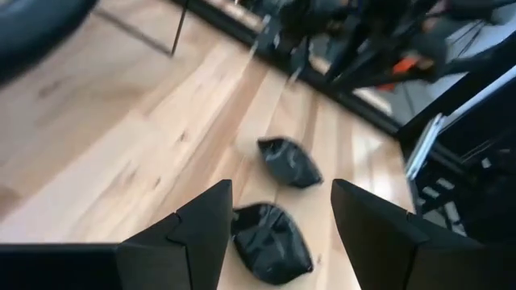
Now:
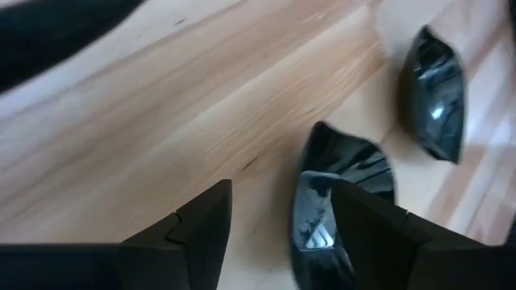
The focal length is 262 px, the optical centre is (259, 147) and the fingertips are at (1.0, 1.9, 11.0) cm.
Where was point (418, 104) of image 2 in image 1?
[281, 170]
